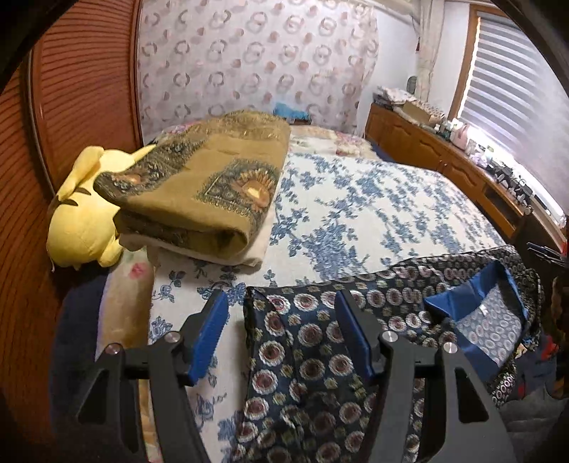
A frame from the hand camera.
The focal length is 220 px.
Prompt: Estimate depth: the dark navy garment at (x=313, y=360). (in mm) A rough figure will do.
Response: 114 mm.

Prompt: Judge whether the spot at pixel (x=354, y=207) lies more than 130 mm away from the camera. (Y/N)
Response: Y.

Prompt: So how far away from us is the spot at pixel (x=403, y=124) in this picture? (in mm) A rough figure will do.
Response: 1535 mm.

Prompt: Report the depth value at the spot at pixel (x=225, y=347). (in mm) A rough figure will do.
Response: 141 mm.

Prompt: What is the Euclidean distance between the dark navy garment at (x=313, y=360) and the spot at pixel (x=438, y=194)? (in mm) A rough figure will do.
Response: 477 mm.

